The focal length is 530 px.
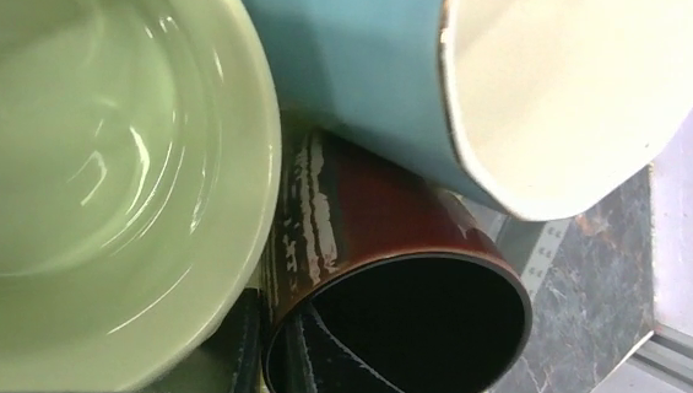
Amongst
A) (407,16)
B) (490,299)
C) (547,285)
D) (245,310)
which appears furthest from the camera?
(547,285)

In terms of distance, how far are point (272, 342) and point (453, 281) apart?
0.061m

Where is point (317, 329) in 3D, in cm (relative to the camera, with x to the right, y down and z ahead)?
(-0.6, 2.7, 10.5)

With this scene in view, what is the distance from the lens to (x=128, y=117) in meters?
0.152

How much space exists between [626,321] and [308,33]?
1.184 ft

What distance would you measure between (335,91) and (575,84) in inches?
2.11

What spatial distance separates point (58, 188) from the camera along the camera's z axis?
0.483 ft

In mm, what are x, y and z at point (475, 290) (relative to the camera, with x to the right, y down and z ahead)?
(34, 25, 144)

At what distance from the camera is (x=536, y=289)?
313mm

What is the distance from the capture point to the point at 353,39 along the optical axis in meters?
0.101

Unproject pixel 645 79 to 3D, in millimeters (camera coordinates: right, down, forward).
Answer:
(62, -24, 122)

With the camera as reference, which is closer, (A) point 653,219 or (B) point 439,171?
(B) point 439,171

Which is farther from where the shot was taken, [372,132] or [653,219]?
[653,219]

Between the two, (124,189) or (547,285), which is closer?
(124,189)

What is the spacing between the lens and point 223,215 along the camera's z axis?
0.341 ft

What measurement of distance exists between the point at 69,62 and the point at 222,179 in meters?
0.073

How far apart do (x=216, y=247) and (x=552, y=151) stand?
72 mm

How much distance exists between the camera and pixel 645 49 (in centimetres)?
12.2

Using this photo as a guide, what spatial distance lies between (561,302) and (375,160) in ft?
0.798

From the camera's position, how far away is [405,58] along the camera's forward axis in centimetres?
9.2

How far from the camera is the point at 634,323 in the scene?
396 millimetres

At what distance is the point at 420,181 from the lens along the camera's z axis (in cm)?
13.5

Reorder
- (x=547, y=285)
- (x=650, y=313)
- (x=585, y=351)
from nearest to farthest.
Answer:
(x=547, y=285) → (x=585, y=351) → (x=650, y=313)
